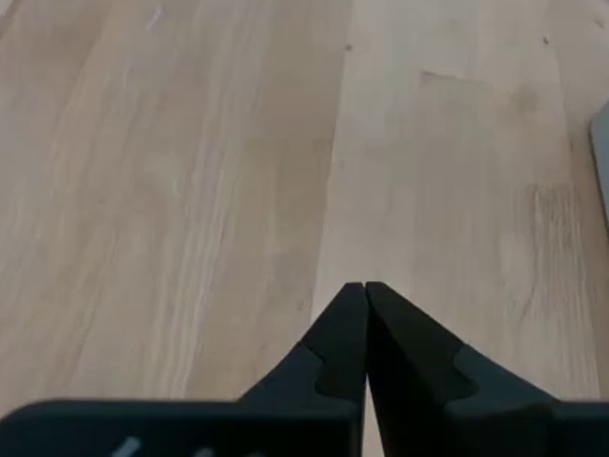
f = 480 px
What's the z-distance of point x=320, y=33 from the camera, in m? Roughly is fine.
0.29 meters
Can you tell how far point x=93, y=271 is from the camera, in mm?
216 millimeters
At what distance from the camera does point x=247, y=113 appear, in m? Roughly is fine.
0.26 meters
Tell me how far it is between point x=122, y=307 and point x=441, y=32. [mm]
250 millimeters
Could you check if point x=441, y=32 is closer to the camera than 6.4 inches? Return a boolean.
false
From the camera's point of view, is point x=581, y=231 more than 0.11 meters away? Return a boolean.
true
